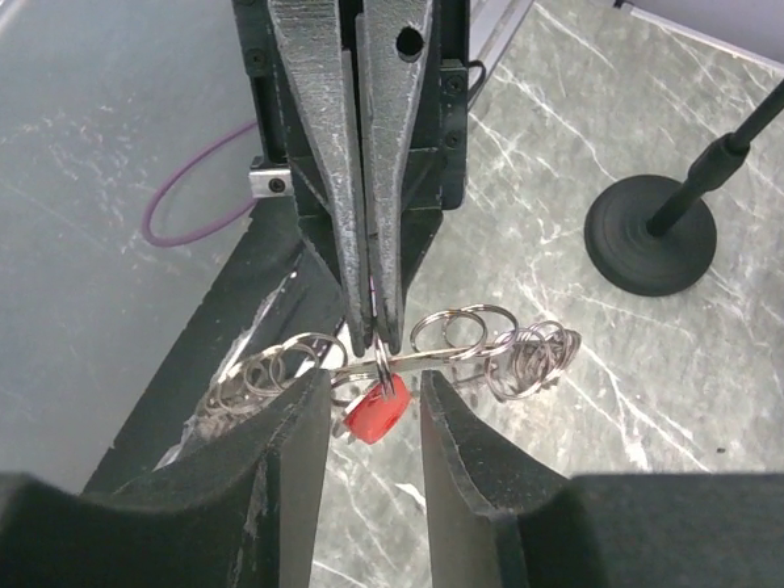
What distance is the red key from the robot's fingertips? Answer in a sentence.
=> The red key sits 0.2 inches from the gripper's fingertips.
